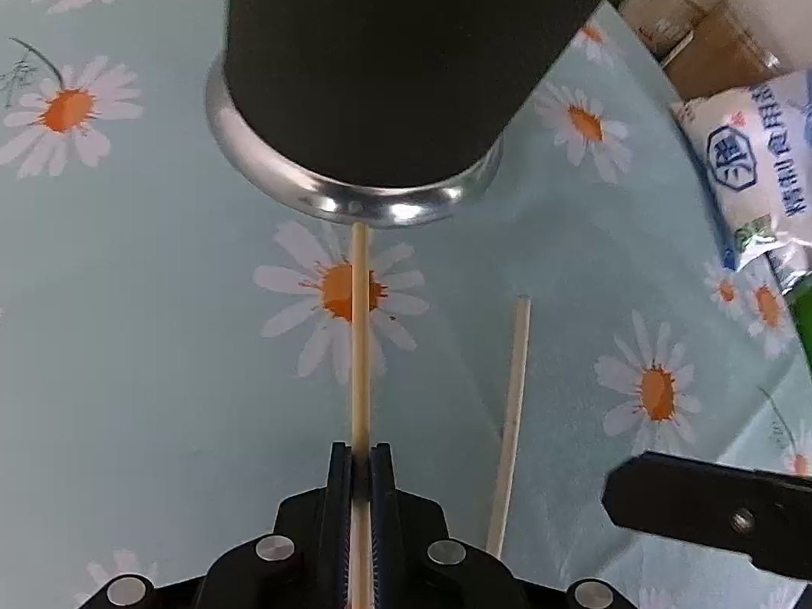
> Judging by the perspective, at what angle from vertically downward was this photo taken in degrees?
About 26 degrees
